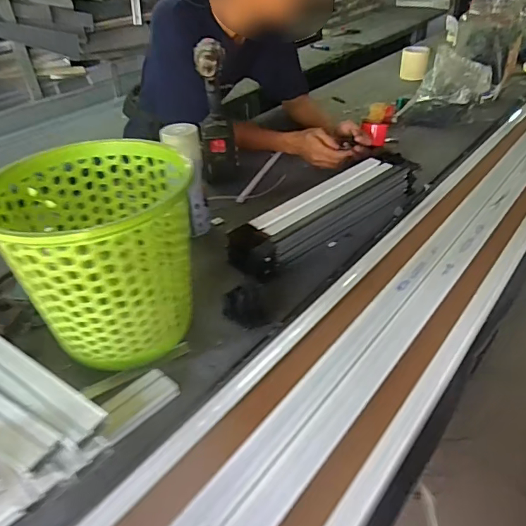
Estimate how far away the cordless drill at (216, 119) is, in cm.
98.1
